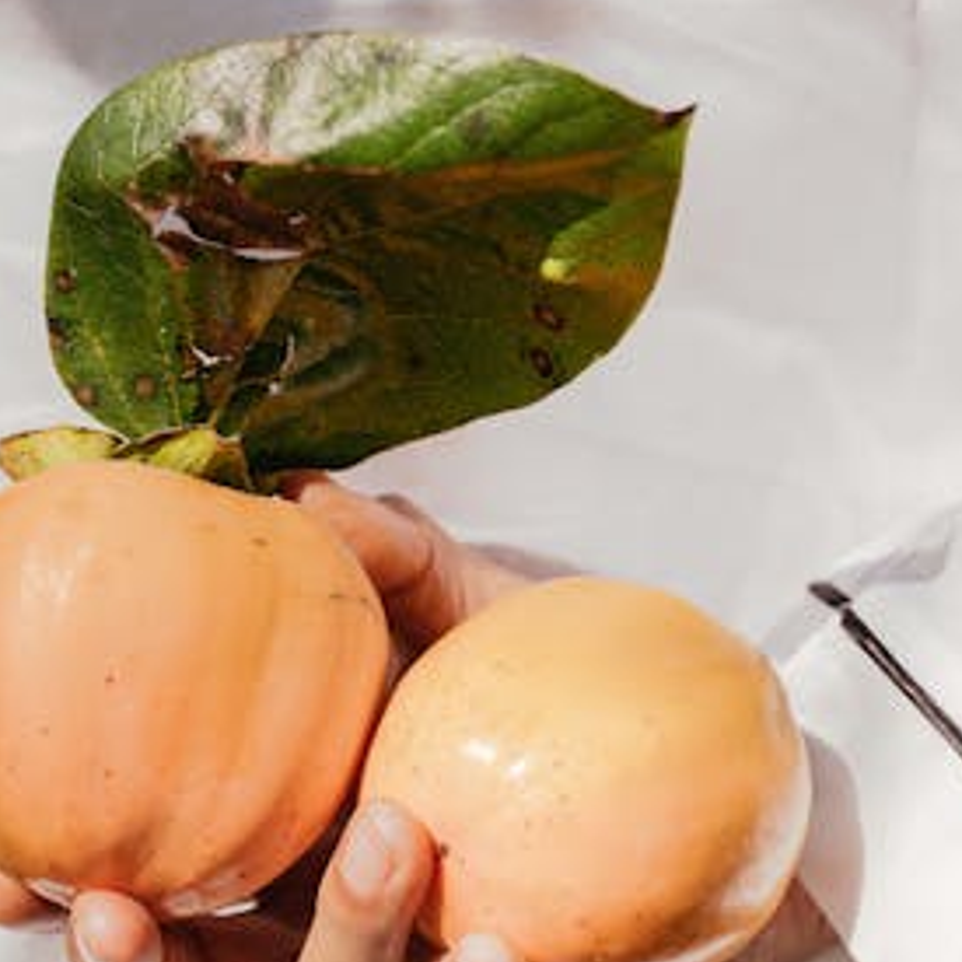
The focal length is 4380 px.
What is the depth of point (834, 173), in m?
0.79
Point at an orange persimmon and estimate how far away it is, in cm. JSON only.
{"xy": [145, 680], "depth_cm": 70.1}
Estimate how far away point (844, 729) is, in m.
0.79
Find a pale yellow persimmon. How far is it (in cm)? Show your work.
Location: (599, 781)
Opposite edges: (411, 666), (781, 897)
Apparent size = √((781 - 411)² + (897 - 666)²) = 436 px
True size ≈ 7.1 cm
Depth = focal length × true size / apparent size = 4380 × 7.1 / 436 = 71.3 cm
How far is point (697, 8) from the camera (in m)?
0.79
